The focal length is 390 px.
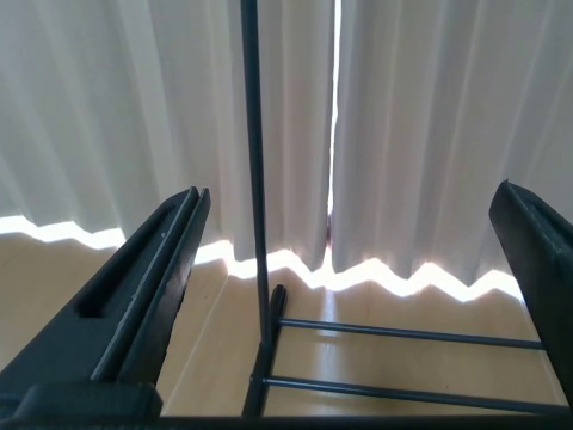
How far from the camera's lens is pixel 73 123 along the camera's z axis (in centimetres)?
104.2

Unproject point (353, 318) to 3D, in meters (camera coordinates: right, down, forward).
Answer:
(0.171, 0.261, 0.975)

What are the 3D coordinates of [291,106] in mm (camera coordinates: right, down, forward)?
(13, -246, 887)

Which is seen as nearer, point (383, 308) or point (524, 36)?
point (524, 36)

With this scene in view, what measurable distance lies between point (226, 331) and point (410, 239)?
20.08 inches

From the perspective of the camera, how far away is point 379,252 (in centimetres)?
104.3

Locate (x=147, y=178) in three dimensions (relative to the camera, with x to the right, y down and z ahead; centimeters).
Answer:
(-38.0, -10.1, 110.4)

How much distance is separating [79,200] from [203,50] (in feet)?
2.017

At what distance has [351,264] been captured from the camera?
1067 millimetres

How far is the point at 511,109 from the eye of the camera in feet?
2.497

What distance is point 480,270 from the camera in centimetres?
99.0

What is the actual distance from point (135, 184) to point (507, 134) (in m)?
0.946

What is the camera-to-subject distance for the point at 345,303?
1011mm

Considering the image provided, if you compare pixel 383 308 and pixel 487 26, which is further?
pixel 383 308

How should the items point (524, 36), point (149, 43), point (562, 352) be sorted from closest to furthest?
point (562, 352)
point (524, 36)
point (149, 43)

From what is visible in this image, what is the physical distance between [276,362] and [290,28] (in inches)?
28.55

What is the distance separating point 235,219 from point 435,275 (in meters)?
0.569

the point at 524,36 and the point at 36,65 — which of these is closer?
the point at 524,36

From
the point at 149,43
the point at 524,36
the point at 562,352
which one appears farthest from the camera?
the point at 149,43

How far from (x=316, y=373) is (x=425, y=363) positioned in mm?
250

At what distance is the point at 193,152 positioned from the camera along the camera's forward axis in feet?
3.318

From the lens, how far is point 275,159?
963 millimetres

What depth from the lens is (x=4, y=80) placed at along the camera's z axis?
1017 millimetres
